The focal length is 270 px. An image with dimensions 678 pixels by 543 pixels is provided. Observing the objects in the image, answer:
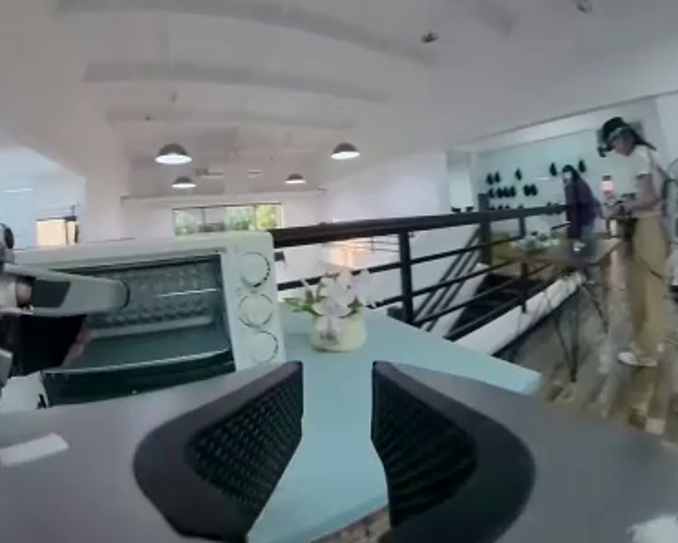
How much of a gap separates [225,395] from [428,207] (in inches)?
219.14

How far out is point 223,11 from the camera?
2225 millimetres

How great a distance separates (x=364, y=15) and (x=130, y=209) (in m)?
5.56

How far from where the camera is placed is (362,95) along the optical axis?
14.909 ft

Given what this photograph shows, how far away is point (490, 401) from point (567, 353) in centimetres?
226.1

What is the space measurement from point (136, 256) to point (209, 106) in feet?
16.63

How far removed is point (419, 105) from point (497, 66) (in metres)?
1.76

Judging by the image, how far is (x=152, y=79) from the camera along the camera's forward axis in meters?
2.97

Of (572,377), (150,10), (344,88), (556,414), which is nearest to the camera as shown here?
(556,414)

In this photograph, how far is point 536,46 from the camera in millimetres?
2496

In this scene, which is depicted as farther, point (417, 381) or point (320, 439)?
point (320, 439)

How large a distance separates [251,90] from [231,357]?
4.80m

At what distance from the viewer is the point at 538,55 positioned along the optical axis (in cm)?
254.1

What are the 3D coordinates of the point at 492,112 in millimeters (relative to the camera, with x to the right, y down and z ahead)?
(2429, -2406, 3513)

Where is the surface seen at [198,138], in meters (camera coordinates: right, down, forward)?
(-2.886, -2.635, 4.794)

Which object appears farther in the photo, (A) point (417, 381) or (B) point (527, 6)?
(B) point (527, 6)

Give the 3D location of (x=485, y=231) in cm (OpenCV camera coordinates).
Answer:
(213.0, -53.9, 370.6)

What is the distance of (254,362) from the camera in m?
0.43

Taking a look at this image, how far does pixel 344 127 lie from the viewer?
5.66 meters

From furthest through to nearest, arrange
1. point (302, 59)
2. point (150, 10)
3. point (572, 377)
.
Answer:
point (302, 59) > point (150, 10) > point (572, 377)

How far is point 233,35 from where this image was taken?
2.63 meters

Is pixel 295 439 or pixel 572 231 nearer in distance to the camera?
pixel 295 439

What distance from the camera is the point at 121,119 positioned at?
3.54 meters
